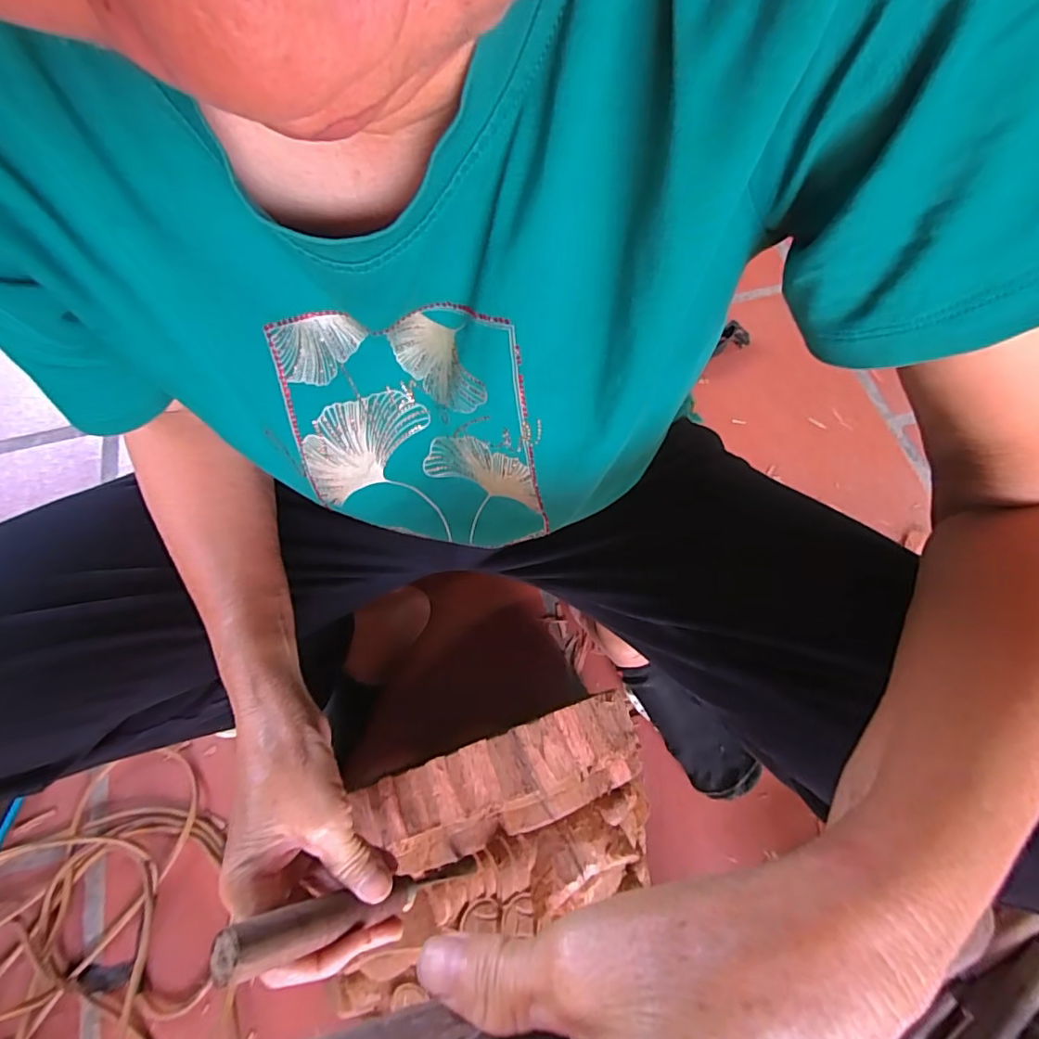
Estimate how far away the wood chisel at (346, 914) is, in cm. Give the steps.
Opposite edges: (208, 961), (471, 872)
Actual size ≈ 14.8 cm
Size in the image = sqrt((471 - 208)^2 + (961 - 872)^2) = 278 px
Focal length ≈ 530 px
Depth = focal length * actual size / size in the image = 530 * 14.8 / 278 = 28.2 cm
